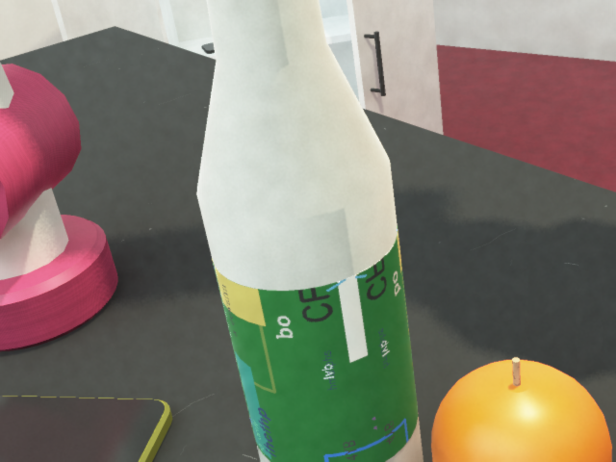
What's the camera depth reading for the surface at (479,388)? 0.282 m
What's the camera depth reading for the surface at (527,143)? 2.590 m
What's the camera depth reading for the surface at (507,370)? 0.287 m
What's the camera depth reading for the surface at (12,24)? 2.631 m
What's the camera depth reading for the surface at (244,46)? 0.222 m
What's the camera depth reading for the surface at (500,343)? 0.389 m
